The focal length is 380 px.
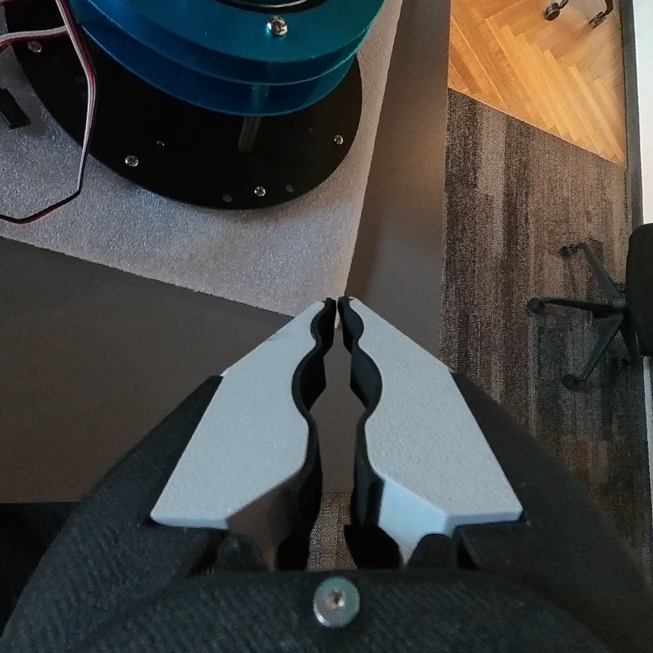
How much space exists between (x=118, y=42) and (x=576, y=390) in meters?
2.065

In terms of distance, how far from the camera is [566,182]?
187.9cm

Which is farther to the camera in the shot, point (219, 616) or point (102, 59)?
point (102, 59)

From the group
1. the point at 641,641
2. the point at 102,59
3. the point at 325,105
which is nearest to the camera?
the point at 641,641

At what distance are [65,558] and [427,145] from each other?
264 millimetres

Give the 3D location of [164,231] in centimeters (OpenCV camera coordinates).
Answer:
(-7.4, -4.3, 18.1)

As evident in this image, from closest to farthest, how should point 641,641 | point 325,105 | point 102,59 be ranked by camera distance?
point 641,641 → point 102,59 → point 325,105

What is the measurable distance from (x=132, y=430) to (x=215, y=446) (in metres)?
0.113

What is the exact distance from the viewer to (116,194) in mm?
177

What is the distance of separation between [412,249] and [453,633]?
210 millimetres

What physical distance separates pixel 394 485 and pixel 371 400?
3.4 centimetres

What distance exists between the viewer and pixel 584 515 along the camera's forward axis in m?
0.062

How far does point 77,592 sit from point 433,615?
0.163 ft

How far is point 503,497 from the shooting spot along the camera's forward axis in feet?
0.214

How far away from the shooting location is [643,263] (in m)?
1.325

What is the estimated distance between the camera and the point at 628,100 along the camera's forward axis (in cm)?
214.0

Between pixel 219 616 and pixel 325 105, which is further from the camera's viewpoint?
pixel 325 105

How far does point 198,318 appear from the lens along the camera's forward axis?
185 millimetres

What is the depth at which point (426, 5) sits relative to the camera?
0.262 metres

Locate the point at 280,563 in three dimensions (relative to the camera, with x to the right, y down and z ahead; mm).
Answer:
(-19, 98, 158)

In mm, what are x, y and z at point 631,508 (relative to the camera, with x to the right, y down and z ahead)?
(1478, 883, 1770)

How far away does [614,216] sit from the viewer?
1.994 metres
